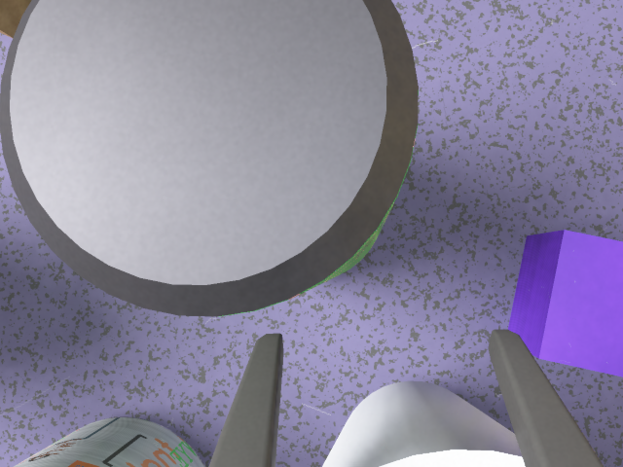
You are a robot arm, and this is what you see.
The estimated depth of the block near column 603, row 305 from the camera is 153 millimeters.
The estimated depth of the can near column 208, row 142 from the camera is 66 millimeters.
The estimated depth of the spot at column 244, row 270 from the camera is 65 millimeters.
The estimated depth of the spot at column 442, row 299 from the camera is 193 millimeters.
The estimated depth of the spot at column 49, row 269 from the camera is 207 millimeters.
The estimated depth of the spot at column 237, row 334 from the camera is 200 millimeters.
